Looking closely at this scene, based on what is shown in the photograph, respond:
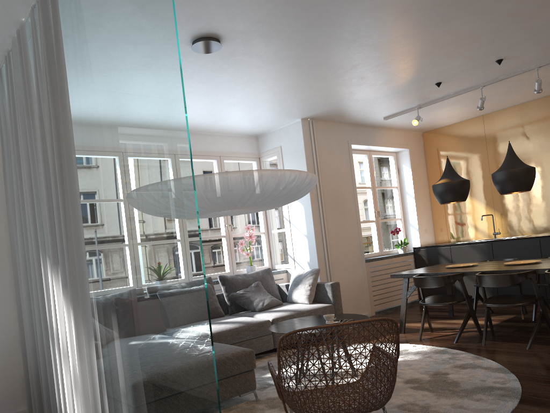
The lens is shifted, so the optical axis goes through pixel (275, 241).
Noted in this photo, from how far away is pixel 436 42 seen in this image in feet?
13.9

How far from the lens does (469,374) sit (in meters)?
3.60

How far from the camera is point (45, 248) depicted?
3.10 m

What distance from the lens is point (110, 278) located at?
2557mm

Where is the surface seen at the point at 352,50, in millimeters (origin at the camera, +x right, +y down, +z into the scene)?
(686, -1694, 4197)

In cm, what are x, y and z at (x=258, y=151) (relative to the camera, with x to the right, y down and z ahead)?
(-25, -133, 698)

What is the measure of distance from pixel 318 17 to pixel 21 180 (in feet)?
8.18

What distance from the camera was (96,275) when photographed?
8.90 feet

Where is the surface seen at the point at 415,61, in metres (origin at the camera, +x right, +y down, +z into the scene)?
(1.38, -1.77, 4.66)

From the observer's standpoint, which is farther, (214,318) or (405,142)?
(405,142)

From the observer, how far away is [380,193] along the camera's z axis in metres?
53.0

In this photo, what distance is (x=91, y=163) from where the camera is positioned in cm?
264

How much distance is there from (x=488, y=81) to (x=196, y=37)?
369cm

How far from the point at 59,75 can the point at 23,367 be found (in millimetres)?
2367

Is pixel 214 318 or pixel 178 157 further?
pixel 214 318

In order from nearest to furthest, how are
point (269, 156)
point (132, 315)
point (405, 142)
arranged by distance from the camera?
point (132, 315) < point (269, 156) < point (405, 142)

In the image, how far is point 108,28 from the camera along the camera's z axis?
2.31 meters

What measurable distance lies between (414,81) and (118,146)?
3961mm

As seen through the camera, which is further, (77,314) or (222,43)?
(222,43)

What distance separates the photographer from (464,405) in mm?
3000

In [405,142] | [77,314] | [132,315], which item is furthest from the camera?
[405,142]

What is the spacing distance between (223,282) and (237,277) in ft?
0.73

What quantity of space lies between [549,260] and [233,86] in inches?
145
